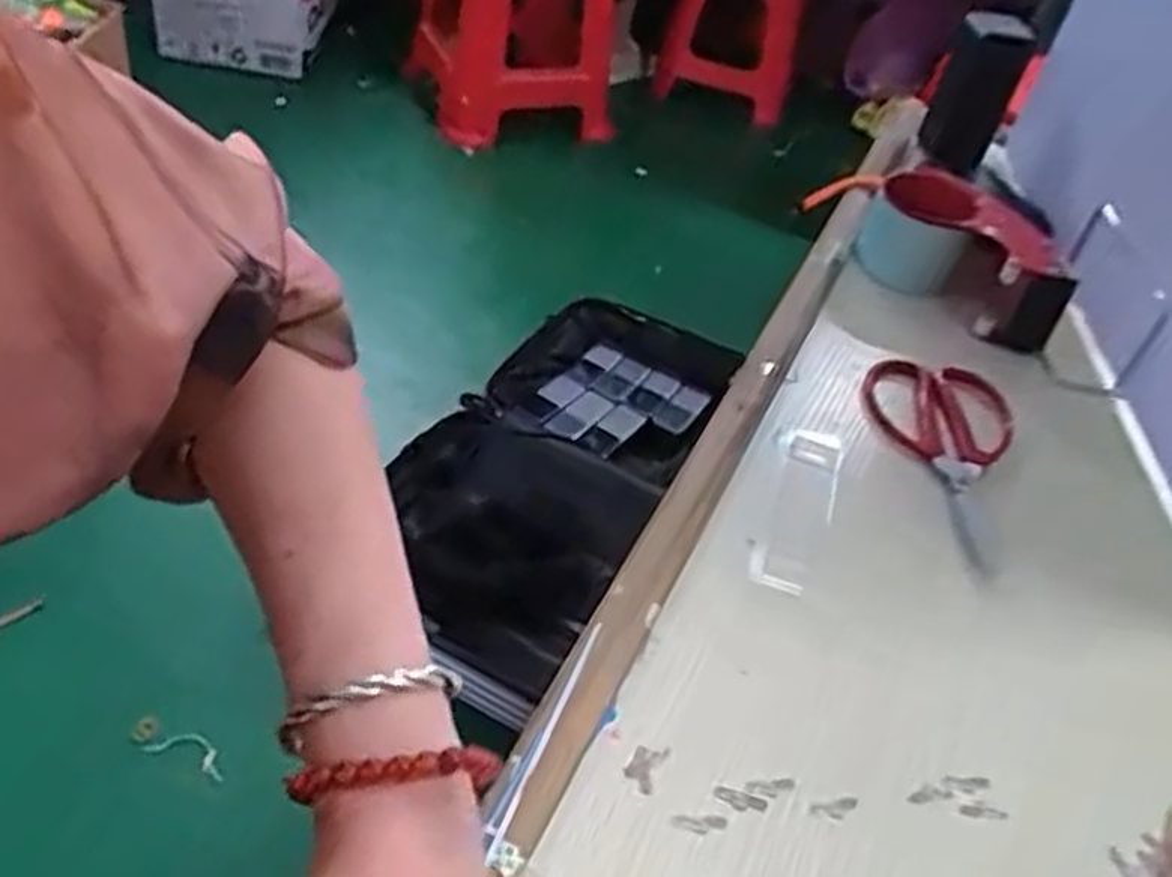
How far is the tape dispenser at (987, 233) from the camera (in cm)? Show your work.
Endpoints: (872, 203), (1065, 308)
Real span ≈ 16.8 cm
Span in pixels = sqrt((1065 - 872)^2 + (308 - 203)^2) = 220 px
Focal length ≈ 990 px
Distance = focal length * real span / span in pixels = 990 * 16.8 / 220 = 75.6 cm
